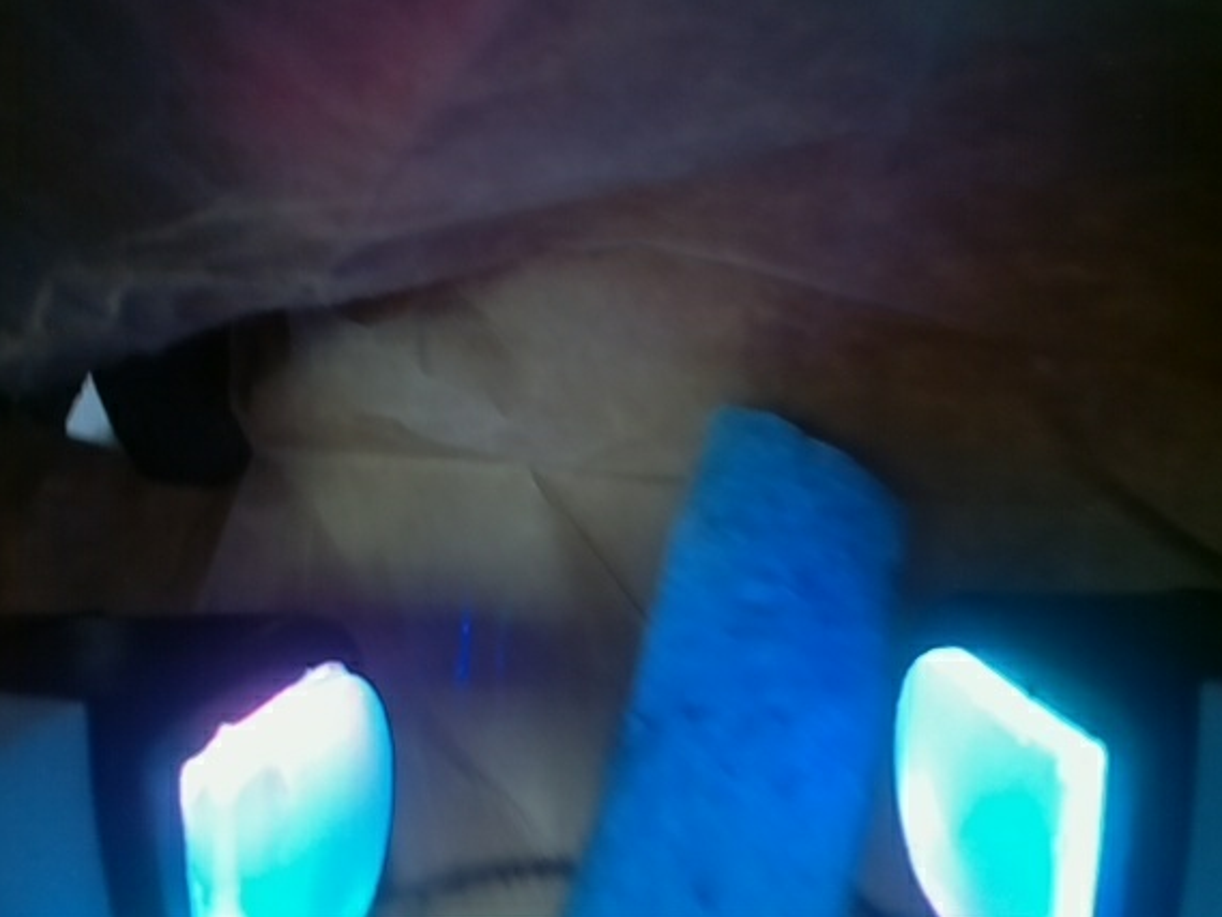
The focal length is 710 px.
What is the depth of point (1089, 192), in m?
0.086
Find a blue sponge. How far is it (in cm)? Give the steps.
Pixel: (752, 726)
Edges: (641, 657), (889, 727)
Size in the image = √((889 - 641)² + (727 - 657)²) = 258 px
True size ≈ 2.7 cm
Depth = focal length × true size / size in the image = 710 × 2.7 / 258 = 7.4 cm
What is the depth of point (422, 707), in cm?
9.2
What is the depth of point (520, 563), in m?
0.096
